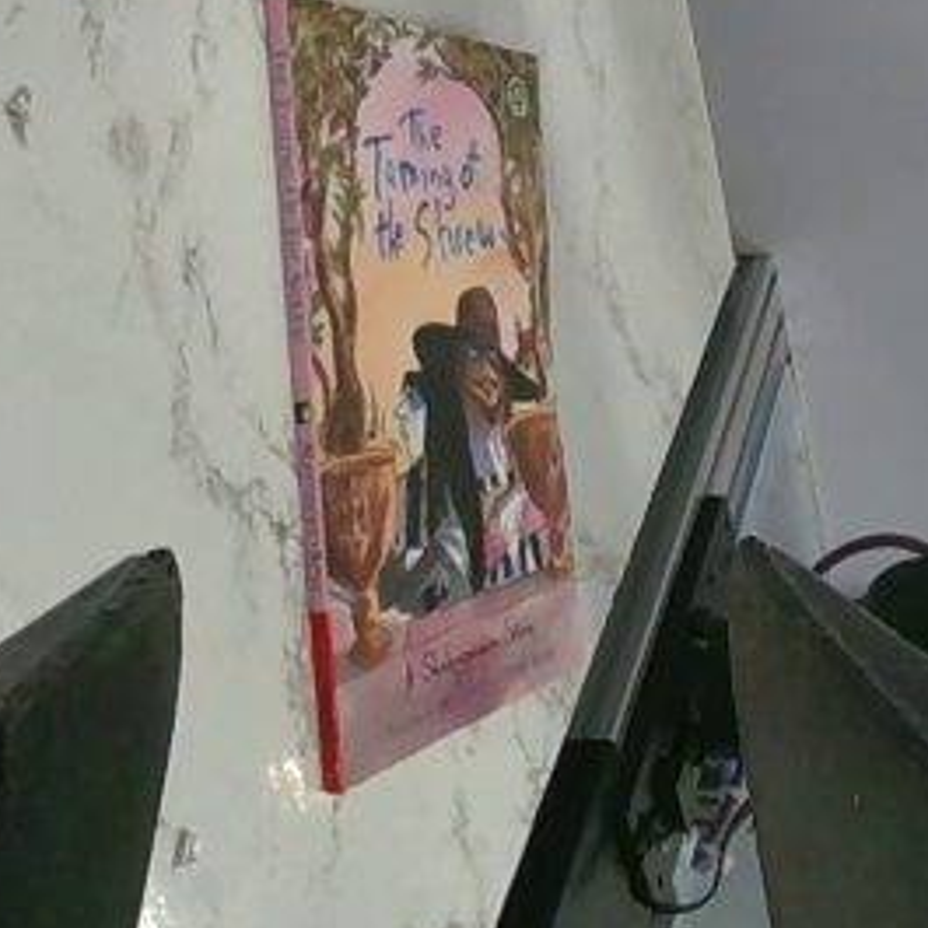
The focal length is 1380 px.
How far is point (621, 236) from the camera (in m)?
0.573
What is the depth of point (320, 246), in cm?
33.8
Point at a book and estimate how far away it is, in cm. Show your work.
Location: (414, 190)
Endpoints: (398, 24), (451, 729)
Size in the image = sqrt((451 - 398)**2 + (729 - 24)**2) = 707 px
True size ~ 19.6 cm
Distance = focal length * true size / size in the image = 1380 * 19.6 / 707 = 38.3 cm
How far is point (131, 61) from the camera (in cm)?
28.1
